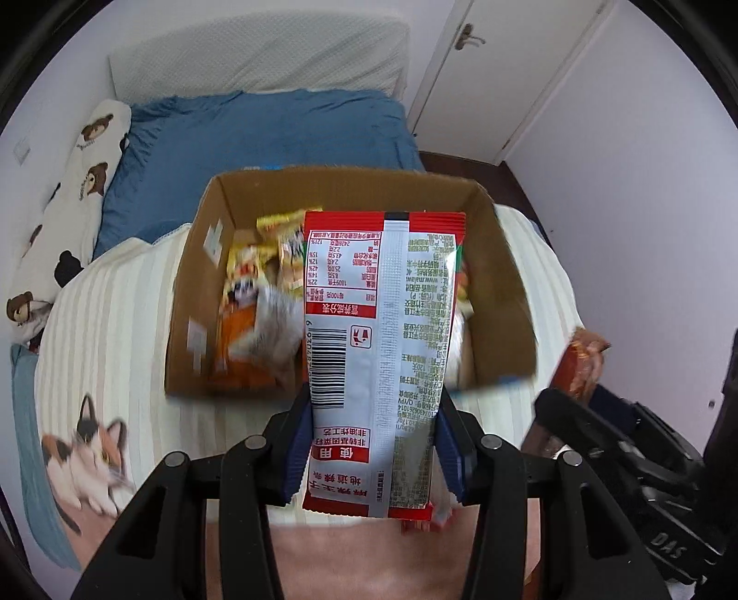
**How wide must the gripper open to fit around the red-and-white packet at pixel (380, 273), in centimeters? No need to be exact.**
5cm.

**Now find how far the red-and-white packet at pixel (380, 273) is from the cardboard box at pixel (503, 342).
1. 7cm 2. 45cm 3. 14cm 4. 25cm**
4

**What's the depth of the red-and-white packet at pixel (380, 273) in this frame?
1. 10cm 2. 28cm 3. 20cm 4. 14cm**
1

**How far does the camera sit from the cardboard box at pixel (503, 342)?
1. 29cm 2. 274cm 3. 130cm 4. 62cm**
1

